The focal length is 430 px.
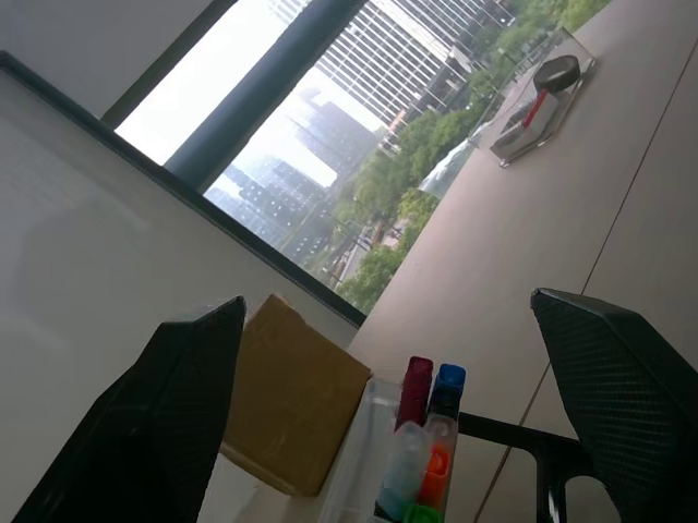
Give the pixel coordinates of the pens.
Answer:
[416, 391]

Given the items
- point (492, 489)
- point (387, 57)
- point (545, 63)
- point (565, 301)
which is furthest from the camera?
point (387, 57)

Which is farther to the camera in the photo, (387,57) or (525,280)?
(387,57)

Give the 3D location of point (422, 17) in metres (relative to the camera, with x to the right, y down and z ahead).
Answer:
(0.233, -0.779, 1.348)

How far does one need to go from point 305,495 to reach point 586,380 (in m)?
0.340

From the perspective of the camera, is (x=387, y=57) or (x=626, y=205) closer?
(x=626, y=205)

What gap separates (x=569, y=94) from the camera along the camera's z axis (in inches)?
18.72

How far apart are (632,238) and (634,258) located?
1.7 cm

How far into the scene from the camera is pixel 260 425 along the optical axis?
357 millimetres

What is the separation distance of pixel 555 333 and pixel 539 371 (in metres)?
0.141

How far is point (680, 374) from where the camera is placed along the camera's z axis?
6.4 cm

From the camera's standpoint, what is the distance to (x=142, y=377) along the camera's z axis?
65mm

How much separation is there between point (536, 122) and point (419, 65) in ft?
3.217

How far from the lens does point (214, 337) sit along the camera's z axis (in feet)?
0.268

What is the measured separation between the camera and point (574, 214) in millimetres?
297

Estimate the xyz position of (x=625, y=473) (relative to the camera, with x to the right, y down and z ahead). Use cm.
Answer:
(4.6, 3.5, 7.0)

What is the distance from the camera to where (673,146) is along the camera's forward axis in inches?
9.93

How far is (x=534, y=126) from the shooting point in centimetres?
48.6
